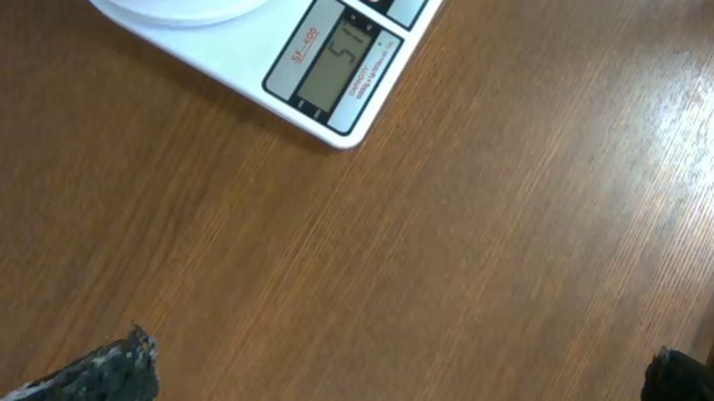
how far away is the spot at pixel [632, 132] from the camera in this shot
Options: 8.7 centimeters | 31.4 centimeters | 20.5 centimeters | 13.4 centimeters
31.4 centimeters
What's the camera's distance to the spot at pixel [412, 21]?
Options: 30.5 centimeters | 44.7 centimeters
30.5 centimeters
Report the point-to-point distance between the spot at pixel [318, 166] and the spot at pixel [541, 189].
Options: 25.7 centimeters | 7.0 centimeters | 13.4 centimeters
13.4 centimeters
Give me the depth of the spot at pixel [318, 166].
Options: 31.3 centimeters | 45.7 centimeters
31.3 centimeters
